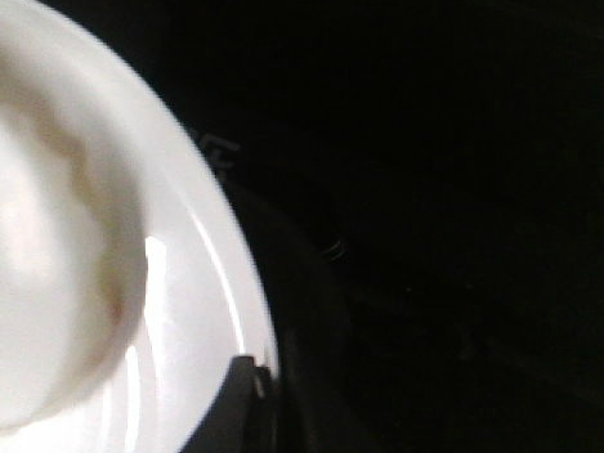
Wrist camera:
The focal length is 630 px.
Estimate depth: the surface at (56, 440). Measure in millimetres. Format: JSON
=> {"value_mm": 139}
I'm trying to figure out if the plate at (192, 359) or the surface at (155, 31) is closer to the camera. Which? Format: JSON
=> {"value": "plate at (192, 359)"}
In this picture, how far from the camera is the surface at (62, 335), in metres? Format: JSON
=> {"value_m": 0.137}
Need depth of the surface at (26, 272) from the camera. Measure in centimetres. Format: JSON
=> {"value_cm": 13.8}
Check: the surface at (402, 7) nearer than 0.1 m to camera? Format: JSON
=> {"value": false}
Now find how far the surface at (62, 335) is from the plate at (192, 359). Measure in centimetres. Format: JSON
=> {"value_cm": 3.1}
